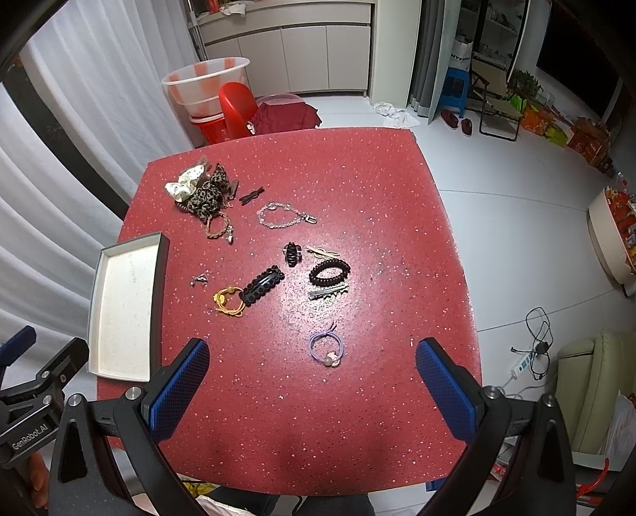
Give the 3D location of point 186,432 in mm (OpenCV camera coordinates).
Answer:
(-214, 277, 311)

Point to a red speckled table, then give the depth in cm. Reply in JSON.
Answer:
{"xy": [398, 199], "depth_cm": 45.0}

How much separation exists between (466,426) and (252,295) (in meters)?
0.363

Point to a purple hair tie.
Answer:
[326,346]

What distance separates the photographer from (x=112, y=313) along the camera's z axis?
400 mm

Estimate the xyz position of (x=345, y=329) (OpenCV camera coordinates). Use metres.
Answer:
(0.052, 0.089, 0.366)

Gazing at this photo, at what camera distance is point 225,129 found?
1.153 metres

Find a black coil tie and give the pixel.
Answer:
[330, 272]

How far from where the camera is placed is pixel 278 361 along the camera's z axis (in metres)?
0.354

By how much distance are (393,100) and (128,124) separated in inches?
66.24

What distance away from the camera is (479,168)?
47.61 inches

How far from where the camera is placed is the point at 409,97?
1416 mm

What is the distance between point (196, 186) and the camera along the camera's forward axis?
47.2 centimetres

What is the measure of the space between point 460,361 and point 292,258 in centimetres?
33.2

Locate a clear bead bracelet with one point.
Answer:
(282, 216)

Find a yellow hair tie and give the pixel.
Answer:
(228, 301)

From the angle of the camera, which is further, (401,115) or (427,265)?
(401,115)

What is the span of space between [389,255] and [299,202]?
0.198 metres

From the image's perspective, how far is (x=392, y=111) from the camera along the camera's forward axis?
4.620 ft

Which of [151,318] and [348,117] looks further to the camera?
[348,117]

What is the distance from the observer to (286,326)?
374mm

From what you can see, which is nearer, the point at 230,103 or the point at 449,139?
the point at 230,103

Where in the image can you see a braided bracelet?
(218, 225)
